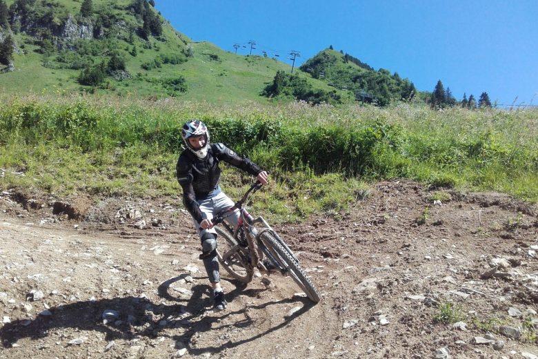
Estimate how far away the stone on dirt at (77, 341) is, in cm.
461.3
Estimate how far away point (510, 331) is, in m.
3.596
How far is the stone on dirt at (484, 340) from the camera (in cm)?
351.1
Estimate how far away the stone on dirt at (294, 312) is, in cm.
487.5
